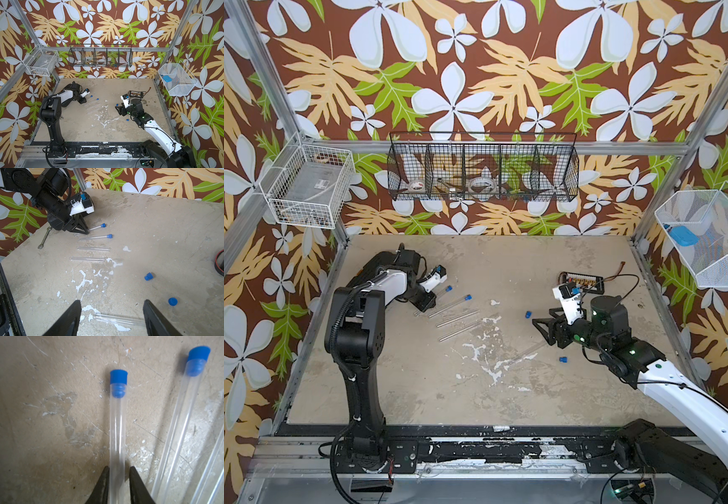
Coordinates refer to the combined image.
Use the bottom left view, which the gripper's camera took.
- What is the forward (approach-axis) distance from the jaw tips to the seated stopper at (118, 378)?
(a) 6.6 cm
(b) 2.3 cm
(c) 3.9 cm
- b
